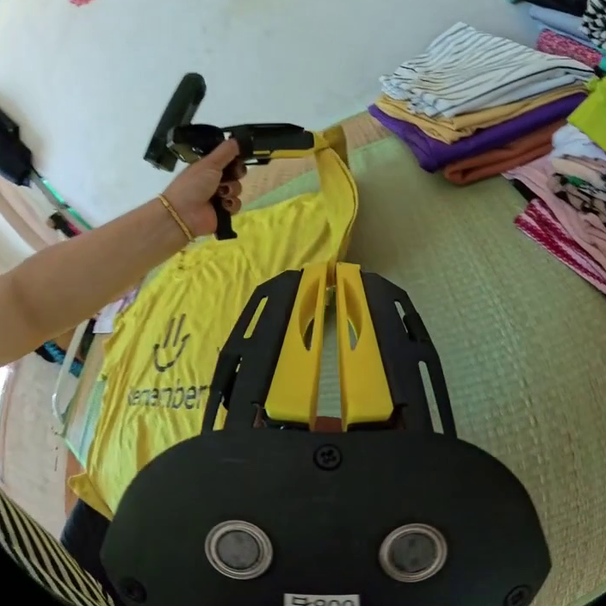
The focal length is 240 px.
Input: closer one? the point at (380, 118) / the point at (487, 407)
Output: The point at (487, 407).
Input: Calculate the distance from the point at (422, 120) to the point at (324, 396).
Output: Roughly 14.9 in.
Input: Okay, the point at (143, 438) versus the point at (324, 396): which one's closer to the camera?
Output: The point at (324, 396).
